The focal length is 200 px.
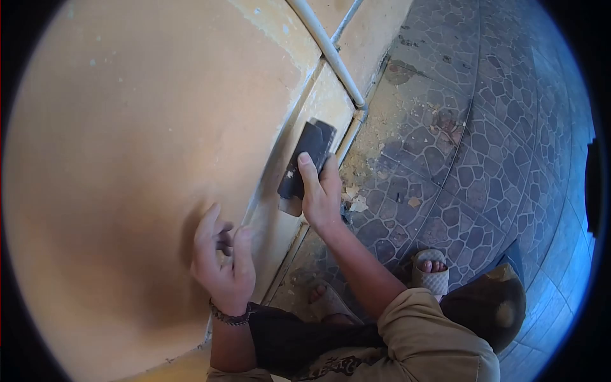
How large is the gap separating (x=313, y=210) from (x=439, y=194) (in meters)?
0.399

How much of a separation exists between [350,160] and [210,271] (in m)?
0.470

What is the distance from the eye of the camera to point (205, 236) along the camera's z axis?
0.589 feet

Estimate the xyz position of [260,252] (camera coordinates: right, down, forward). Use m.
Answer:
(-0.099, 0.156, 0.448)

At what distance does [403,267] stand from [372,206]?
0.207 metres

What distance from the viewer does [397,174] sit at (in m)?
0.492

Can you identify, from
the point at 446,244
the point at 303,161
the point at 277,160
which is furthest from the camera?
the point at 446,244

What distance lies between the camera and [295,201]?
29.7cm

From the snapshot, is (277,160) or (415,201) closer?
(277,160)

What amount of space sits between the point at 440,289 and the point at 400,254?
6.51 inches

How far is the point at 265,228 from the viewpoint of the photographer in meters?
0.415

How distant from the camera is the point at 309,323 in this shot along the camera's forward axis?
1.280ft

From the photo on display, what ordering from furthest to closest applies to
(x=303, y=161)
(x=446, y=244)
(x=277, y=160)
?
(x=446, y=244) > (x=277, y=160) > (x=303, y=161)

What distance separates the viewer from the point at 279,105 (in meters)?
0.264

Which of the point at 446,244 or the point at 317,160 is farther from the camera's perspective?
the point at 446,244

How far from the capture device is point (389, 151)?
0.500m

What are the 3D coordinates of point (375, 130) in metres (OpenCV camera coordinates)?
(0.211, -0.165, 0.516)

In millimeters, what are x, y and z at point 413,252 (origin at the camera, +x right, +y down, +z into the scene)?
(317, 183, 465)

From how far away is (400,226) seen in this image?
485mm

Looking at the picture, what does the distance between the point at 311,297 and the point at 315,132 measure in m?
0.533

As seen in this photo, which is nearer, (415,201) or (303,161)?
(303,161)

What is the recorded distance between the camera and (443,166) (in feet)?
1.404

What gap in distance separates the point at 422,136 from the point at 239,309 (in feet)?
1.872
